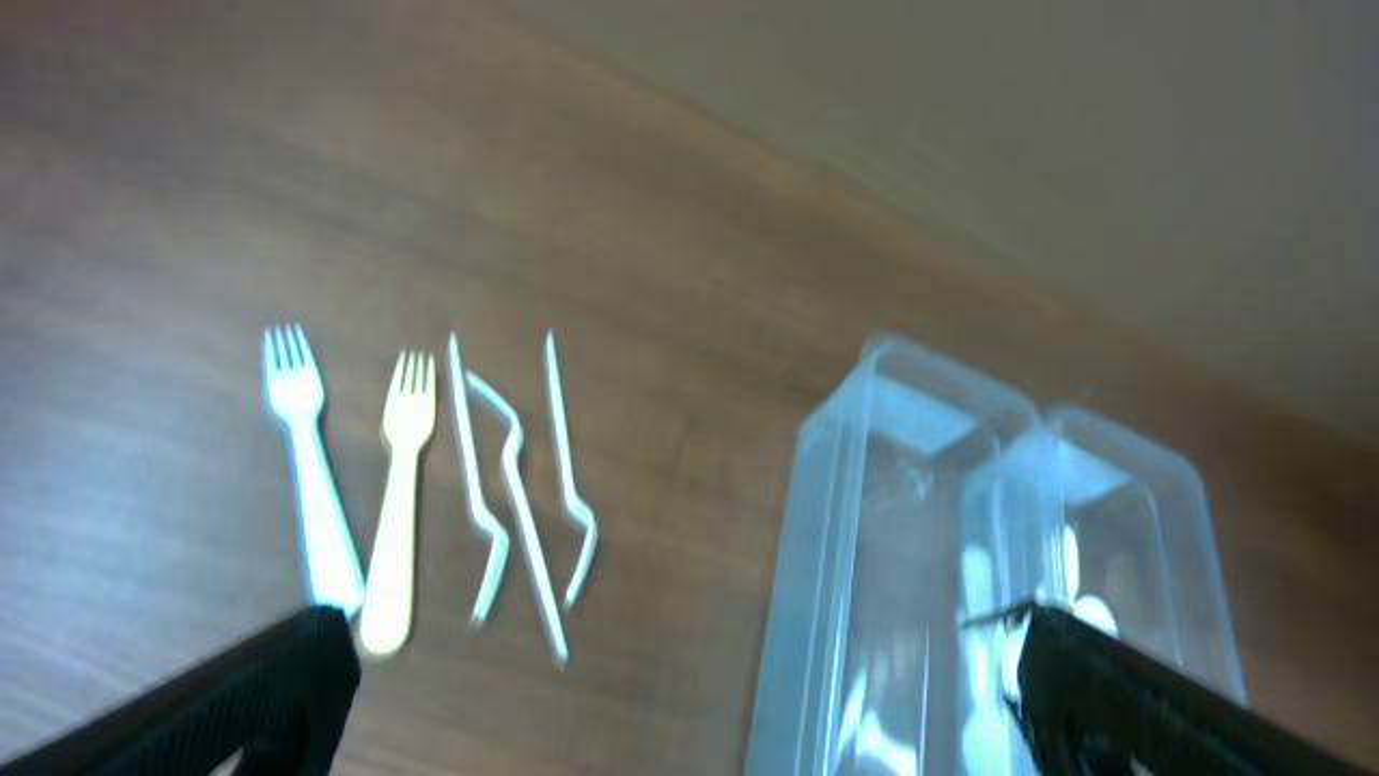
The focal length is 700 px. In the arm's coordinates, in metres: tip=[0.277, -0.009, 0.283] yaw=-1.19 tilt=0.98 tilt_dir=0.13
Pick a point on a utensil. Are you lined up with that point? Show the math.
Utensil: at (576, 507)
Going straight down, the gripper lands at: (476, 716)
Gap right in the picture ≈ 0.041 m
Gap up in the picture ≈ 0.113 m
Picture right, in the arm's axes = (cos(yaw), sin(yaw)) = (cos(-1.19), sin(-1.19)) = (0.372, -0.928)
Picture up, in the arm's axes = (-sin(yaw), cos(yaw)) = (0.928, 0.372)
Move = gap right × picture right + gap up × picture up = 0.041 × (0.372, -0.928) + 0.113 × (0.928, 0.372) = (0.120, 0.004) m
Goal = tip + move = (0.277, -0.009) + (0.120, 0.004) = (0.397, -0.005) m
Length of the move = √(0.120² + 0.004²) = 0.120 m
Lined up (within 0.02 m)? 0.120 ≥ 0.02, so no
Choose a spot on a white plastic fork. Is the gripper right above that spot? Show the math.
White plastic fork: at (294, 389)
Going straight down, the gripper lands at: (476, 716)
Gap right in the picture ≈ -0.120 m
Gap up in the picture ≈ 0.158 m
Picture right, in the arm's axes = (cos(yaw), sin(yaw)) = (cos(-1.19), sin(-1.19)) = (0.372, -0.928)
Picture up, in the arm's axes = (-sin(yaw), cos(yaw)) = (0.928, 0.372)
Move = gap right × picture right + gap up × picture up = -0.120 × (0.372, -0.928) + 0.158 × (0.928, 0.372) = (0.102, 0.170) m
Goal = tip + move = (0.277, -0.009) + (0.102, 0.170) = (0.379, 0.161) m
Length of the move = √(0.102² + 0.170²) = 0.198 m
Lined up (within 0.02 m)? 0.198 ≥ 0.02, so no
